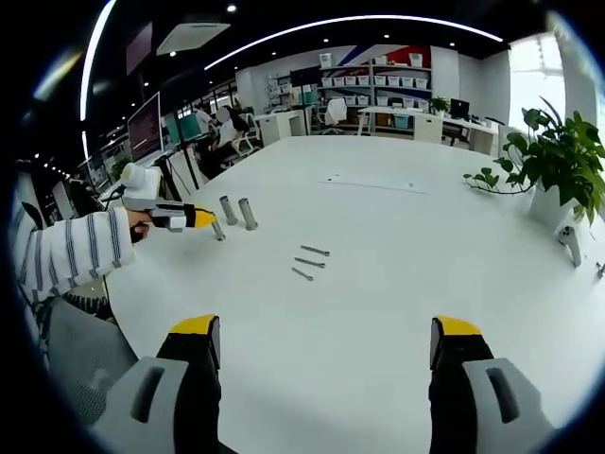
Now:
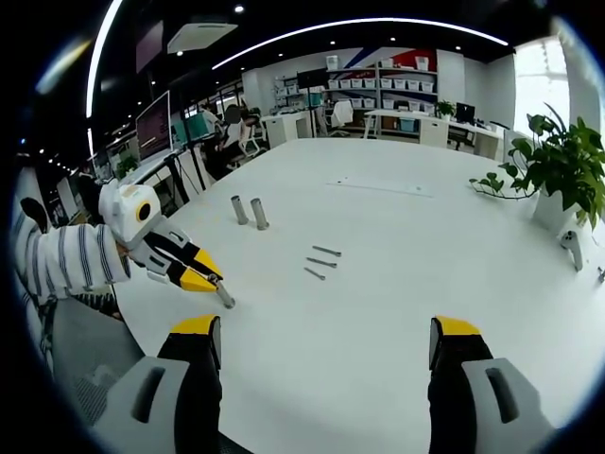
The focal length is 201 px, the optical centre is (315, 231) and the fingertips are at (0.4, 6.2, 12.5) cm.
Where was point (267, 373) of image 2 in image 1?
[259, 375]
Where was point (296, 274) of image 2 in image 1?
[285, 275]
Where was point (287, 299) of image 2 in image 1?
[276, 300]
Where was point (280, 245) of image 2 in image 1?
[269, 245]
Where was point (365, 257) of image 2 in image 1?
[355, 256]
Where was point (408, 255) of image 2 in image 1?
[400, 254]
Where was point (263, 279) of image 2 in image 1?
[252, 280]
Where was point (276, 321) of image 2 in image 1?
[266, 323]
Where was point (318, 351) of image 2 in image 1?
[308, 353]
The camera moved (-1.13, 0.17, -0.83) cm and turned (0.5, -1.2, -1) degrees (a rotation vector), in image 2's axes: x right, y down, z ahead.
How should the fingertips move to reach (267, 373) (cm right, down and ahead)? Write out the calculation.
In image 1: (259, 375)
Lens distortion: too large to triangulate
Estimated depth ≈ 18.3 cm
Right of the camera ≈ -5.5 cm
Down from the camera ≈ 16.2 cm
Offset = (right, down, depth) − fingertips = (-5.5, 16.2, 18.3) − (0.4, 6.2, 12.5) = (-5.9, 10.0, 5.8) cm
Between the fingers? no
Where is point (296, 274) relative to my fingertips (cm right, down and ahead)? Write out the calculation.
In image 1: (285, 275)
Lens distortion: small
With the camera's turn undone = (285, 275) rotated by (-0.5, 1.2, 1) degrees = (288, 276)
Shift in x = 288 − 296 = -8 px, too small to triangulate
Estimated depth ≈ 30.1 cm
Right of the camera ≈ -2.9 cm
Down from the camera ≈ 6.6 cm
Offset = (right, down, depth) − fingertips = (-2.9, 6.6, 30.1) − (0.4, 6.2, 12.5) = (-3.3, 0.4, 17.6) cm
Between the fingers? no
